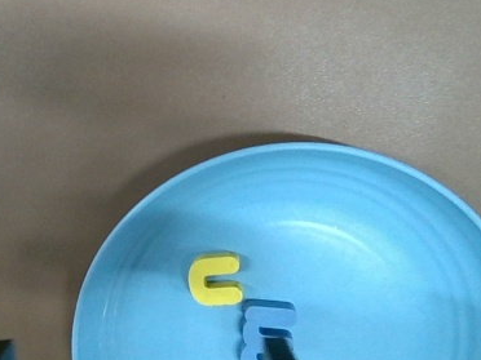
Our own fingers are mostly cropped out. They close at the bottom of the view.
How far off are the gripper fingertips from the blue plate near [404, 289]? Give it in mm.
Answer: 133 millimeters.
